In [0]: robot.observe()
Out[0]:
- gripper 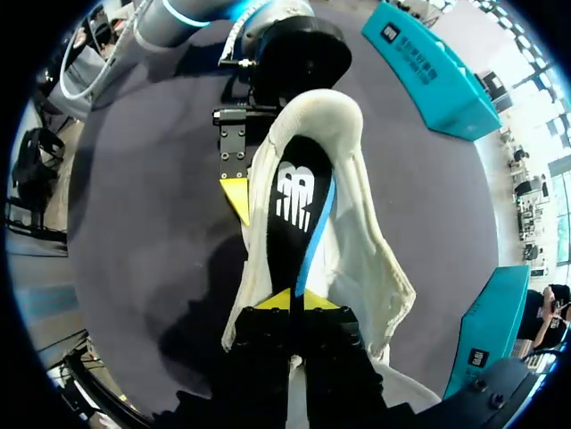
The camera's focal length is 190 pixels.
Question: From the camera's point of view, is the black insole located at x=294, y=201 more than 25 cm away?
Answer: No

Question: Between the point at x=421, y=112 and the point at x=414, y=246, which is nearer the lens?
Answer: point at x=414, y=246

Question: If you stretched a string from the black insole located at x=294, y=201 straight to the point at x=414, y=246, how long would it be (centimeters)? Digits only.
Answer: 18.4

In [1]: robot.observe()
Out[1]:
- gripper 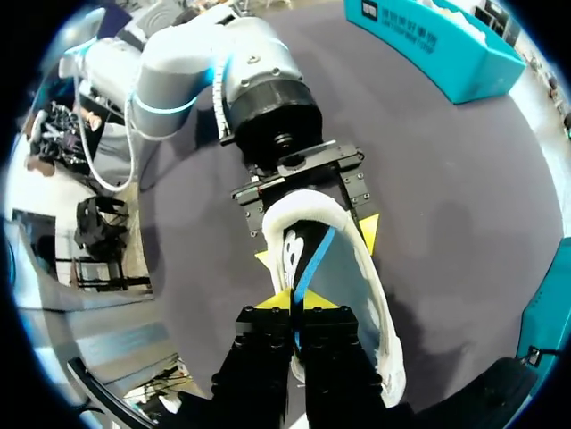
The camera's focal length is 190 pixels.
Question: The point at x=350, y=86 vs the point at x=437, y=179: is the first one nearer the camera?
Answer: No

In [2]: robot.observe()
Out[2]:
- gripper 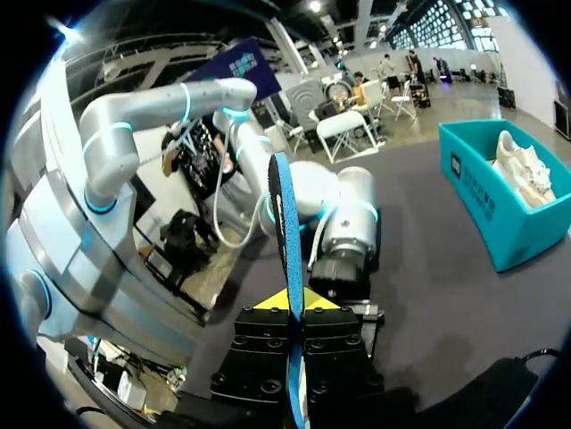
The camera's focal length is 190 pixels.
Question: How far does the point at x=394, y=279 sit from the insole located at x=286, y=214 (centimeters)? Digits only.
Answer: 29.1

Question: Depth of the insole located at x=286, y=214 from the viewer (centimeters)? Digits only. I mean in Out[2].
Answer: 9.1

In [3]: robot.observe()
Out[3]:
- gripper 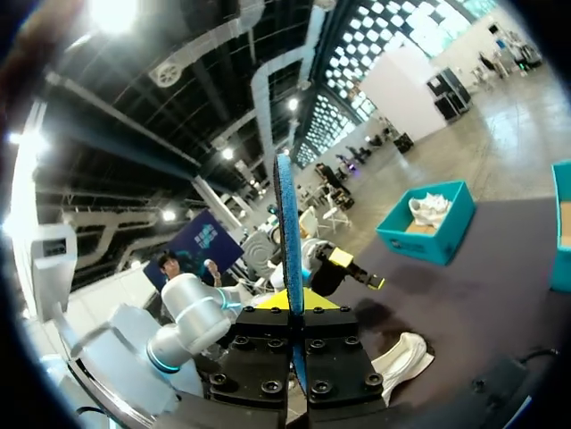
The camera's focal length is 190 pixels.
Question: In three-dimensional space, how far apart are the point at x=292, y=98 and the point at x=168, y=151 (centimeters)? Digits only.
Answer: 503.1

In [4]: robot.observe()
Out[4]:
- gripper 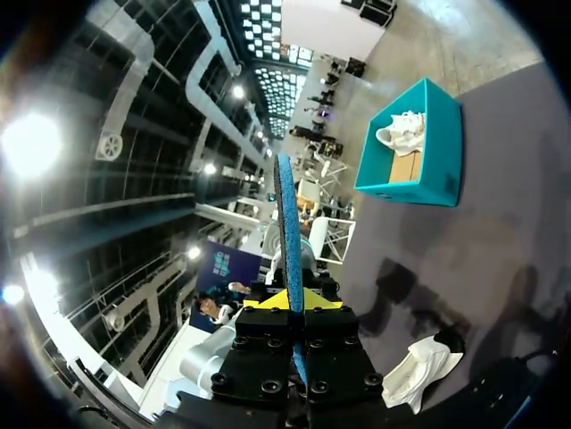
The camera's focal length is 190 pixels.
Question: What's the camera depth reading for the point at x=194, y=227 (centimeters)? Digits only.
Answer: 674.9

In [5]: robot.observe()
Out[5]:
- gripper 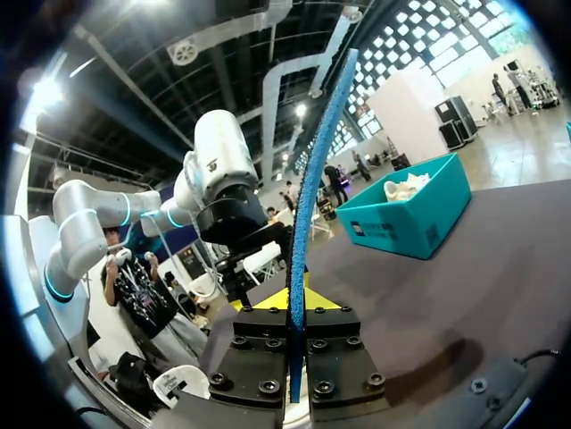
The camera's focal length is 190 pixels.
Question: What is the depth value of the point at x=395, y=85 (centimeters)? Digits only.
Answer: 395.6

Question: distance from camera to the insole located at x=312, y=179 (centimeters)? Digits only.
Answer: 8.0

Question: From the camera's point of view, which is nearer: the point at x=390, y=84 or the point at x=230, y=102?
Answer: point at x=390, y=84

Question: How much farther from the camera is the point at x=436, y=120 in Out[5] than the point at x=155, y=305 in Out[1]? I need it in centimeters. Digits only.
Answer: 315.8

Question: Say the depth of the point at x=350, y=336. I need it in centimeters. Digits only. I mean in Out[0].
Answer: 6.9

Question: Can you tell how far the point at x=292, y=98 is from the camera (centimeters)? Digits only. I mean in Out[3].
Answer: 640.5

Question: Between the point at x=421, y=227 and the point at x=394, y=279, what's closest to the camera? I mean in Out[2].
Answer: point at x=394, y=279

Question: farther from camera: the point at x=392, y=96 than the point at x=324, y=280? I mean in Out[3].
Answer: Yes

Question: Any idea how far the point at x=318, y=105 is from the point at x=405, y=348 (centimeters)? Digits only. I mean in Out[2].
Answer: 285.0

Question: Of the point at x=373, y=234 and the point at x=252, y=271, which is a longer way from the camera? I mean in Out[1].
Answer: point at x=252, y=271

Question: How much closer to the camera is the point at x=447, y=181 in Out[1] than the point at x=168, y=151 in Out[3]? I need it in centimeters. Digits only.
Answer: 440.3

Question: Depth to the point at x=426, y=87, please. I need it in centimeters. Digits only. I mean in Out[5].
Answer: 332.6

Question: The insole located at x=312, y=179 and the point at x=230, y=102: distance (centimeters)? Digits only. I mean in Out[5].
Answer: 645.1

